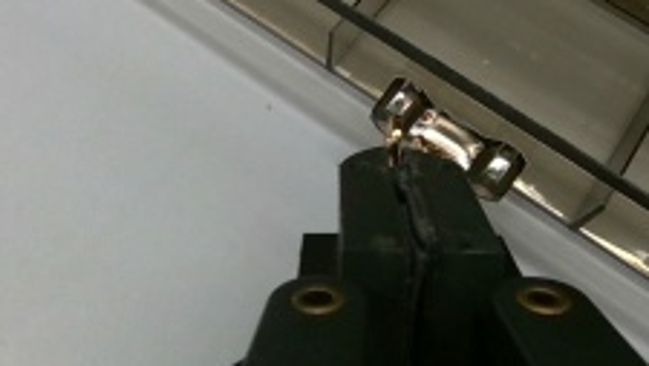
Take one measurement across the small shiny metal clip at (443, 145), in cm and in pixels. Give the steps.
Real span ≈ 3.4 cm
Edge pixels: (378, 105), (510, 188)
Span in the image = √((510 - 378)² + (188 - 105)²) = 156 px
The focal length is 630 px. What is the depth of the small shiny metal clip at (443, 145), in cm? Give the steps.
Distance from the camera = focal length · real span / span in the image = 630 · 3.4 / 156 = 13.7 cm
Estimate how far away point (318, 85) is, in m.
0.161
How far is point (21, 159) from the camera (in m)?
0.147
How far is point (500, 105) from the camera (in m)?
0.126
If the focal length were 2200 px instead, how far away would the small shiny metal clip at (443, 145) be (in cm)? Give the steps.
Distance from the camera = focal length · real span / span in the image = 2200 · 3.4 / 156 = 47.9 cm
